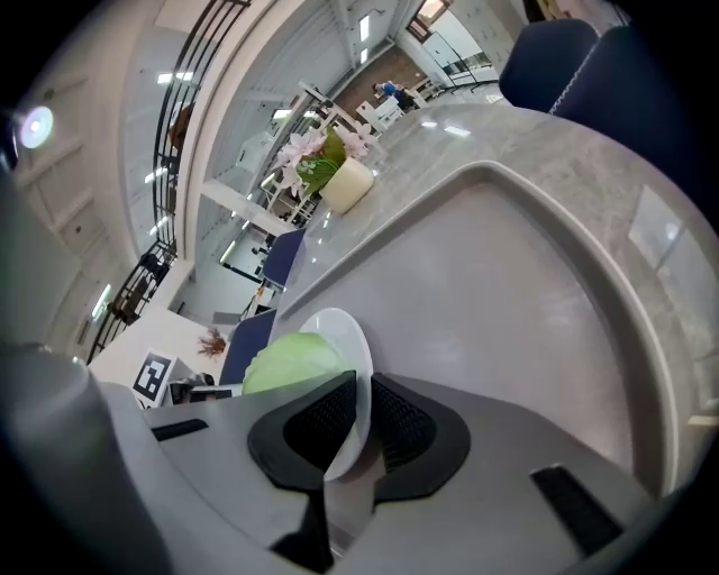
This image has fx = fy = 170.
(1) Is point (x=461, y=405) farther from the camera than point (x=407, y=180)?
Solution: no
(2) In three-dimensional space, how far apart are point (x=285, y=147) and point (x=437, y=288), in cm?
Solution: Estimated: 36.4 cm.
(3) What's the distance from my viewpoint to point (x=437, y=288), in cm?
Solution: Looks like 10.4 cm.
(4) Which is the more faraway one, point (x=285, y=147) or point (x=476, y=158)?
Solution: Point (x=285, y=147), it's more distant.
(5) the camera and point (x=352, y=288) more than 8 cm apart?
Solution: yes
(6) How much distance lies between point (x=352, y=288) and point (x=233, y=191), point to point, in cm?
Solution: It comes to 337.4 cm.
